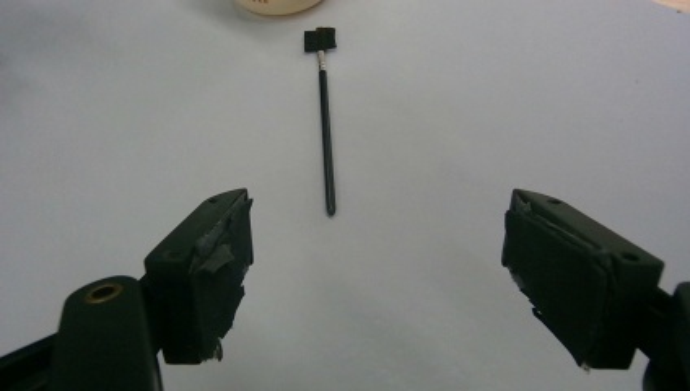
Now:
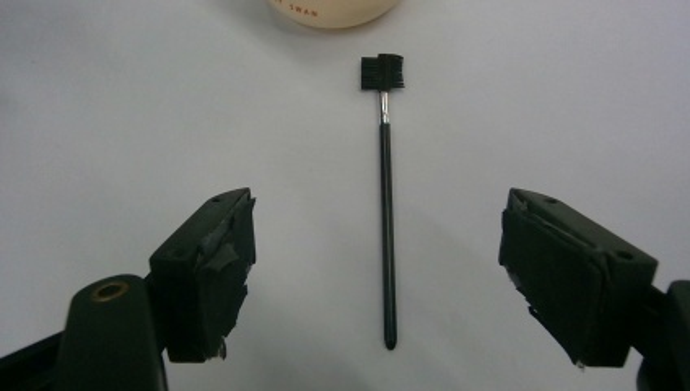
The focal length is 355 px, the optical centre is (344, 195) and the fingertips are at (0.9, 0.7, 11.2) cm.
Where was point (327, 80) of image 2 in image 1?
[278, 51]
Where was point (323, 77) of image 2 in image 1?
[274, 48]
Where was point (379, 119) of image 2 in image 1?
[318, 70]
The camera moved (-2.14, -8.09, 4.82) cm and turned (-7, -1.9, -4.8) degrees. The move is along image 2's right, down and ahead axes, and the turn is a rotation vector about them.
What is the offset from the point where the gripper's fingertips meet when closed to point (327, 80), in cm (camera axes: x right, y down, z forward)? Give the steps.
Match in image 1: (278, 51)
Lens distortion: small
With the camera's turn undone = (278, 51) rotated by (7, 1.9, 4.8) degrees = (301, -6)
Disparity in y = -6 - 80 = -86 px
Pixels from centre = -6 - 195 = -201 px
Depth = (focal length * move down - pixels from centre * move ahead) / disparity = (355 * (-8.09) - (-201) * 4.82) / (-86) = (-2871.95 - (-968.82)) / (-86) = -1903.13 / (-86) = 22.1 cm
Right of the camera = (x - centre x) * depth / focal length = (327 - 344) * 22.1 / 355 = -1.1 cm
Down from the camera = (y - centre y) * depth / focal length = (80 - 195) * 22.1 / 355 = -7.2 cm
From the fingertips = (right, down, depth) - fingertips = (-1.1, -7.2, 22.1) - (0.9, 0.7, 11.2) = (-2.0, -7.9, 10.9) cm
Would the fingertips close on that exact spot? no
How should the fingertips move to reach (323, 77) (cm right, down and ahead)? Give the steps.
Match in image 1: (274, 48)
Lens distortion: small
With the camera's turn undone = (274, 48) rotated by (7, 1.9, 4.8) degrees = (297, -10)
Disparity in y = -10 - 77 = -87 px
Pixels from centre = -10 - 195 = -205 px
Depth = (focal length * move down - pixels from centre * move ahead) / disparity = (355 * (-8.09) - (-205) * 4.82) / (-87) = (-2871.95 - (-988.1)) / (-87) = -1883.85 / (-87) = 21.7 cm
Right of the camera = (x - centre x) * depth / focal length = (323 - 344) * 21.7 / 355 = -1.3 cm
Down from the camera = (y - centre y) * depth / focal length = (77 - 195) * 21.7 / 355 = -7.2 cm
From the fingertips = (right, down, depth) - fingertips = (-1.3, -7.2, 21.7) - (0.9, 0.7, 11.2) = (-2.2, -7.9, 10.5) cm
Would the fingertips close on that exact spot? no
